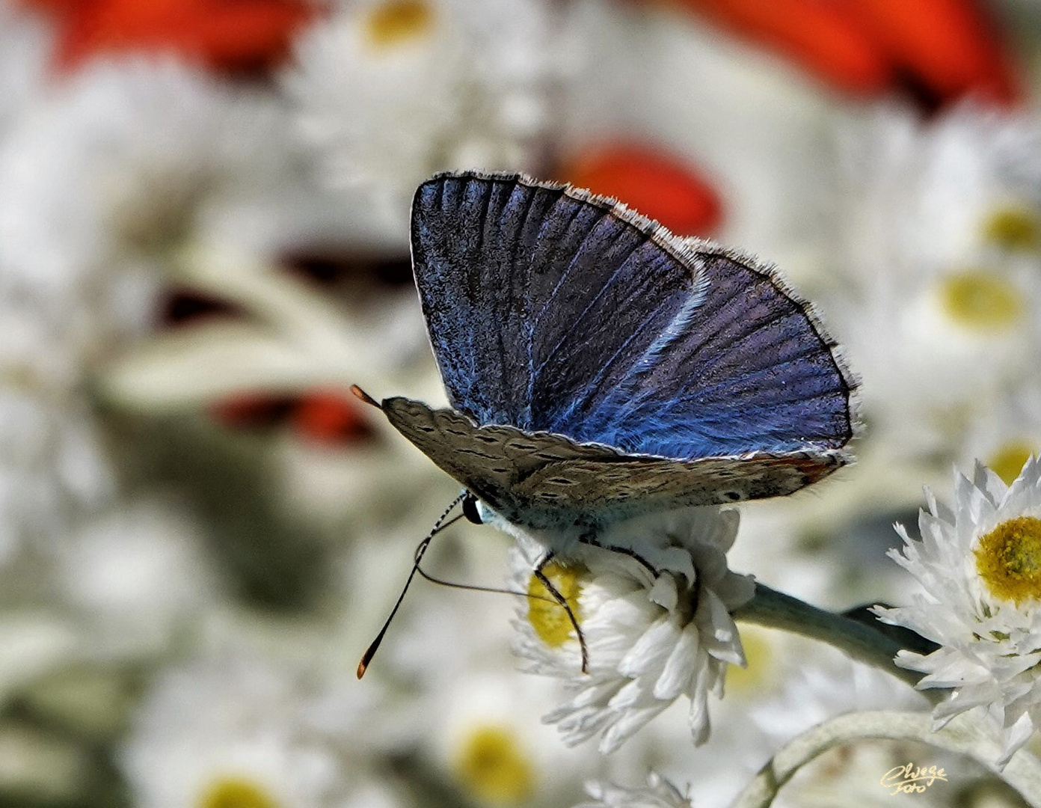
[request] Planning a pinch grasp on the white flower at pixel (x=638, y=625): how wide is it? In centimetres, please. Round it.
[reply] 1 cm
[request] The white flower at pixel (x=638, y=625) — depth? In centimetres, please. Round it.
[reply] 8 cm
